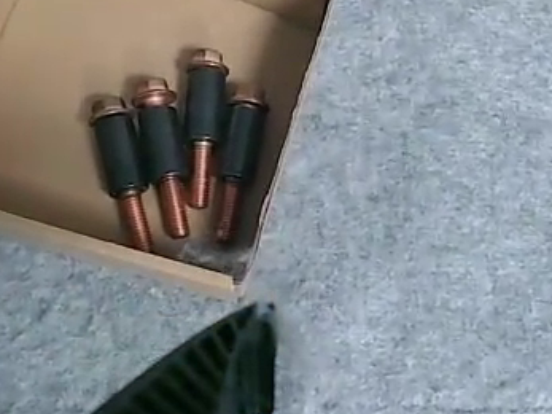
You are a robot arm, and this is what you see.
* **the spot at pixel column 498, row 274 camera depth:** 32.9 centimeters
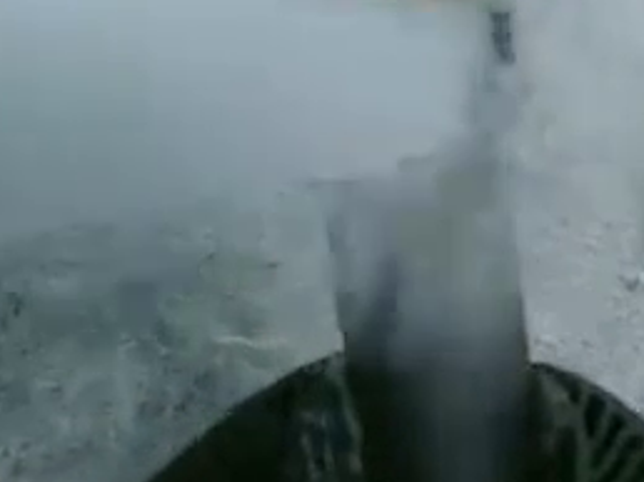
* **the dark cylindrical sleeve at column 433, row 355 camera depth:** 11.6 centimeters
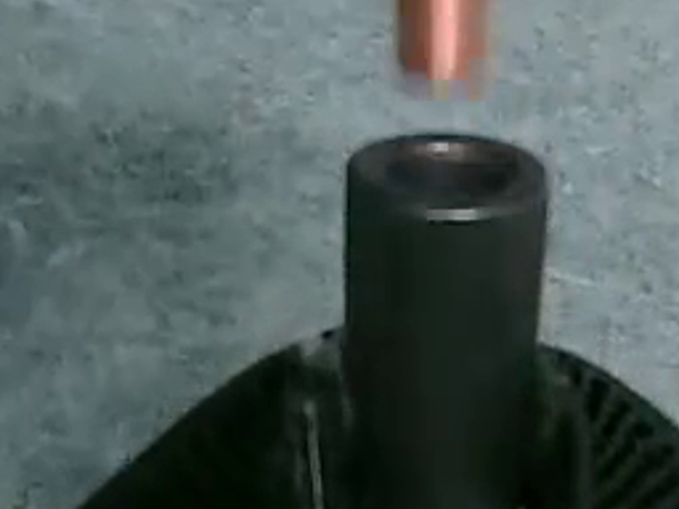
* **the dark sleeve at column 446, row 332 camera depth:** 11.3 centimeters
